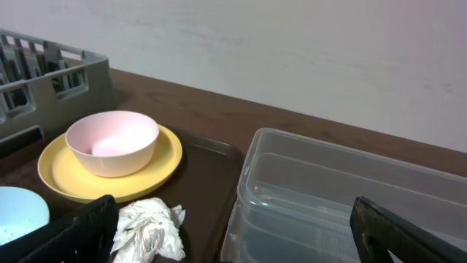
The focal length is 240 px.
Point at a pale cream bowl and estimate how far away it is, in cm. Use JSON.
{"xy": [111, 138], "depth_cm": 36.5}
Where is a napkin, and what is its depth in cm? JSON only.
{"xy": [147, 237], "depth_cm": 22.6}
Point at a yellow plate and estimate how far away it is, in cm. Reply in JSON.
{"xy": [82, 186], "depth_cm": 29.4}
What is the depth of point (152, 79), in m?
0.645
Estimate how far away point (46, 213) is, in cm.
20.5
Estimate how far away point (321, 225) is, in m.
0.178
